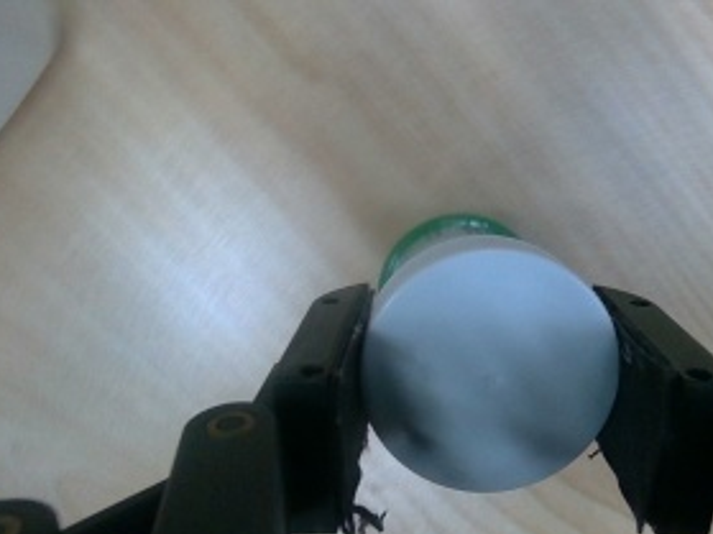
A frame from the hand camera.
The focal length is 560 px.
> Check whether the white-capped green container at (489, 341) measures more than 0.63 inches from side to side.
yes
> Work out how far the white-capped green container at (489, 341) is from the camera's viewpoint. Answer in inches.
Roughly 3.2 inches from the viewpoint.
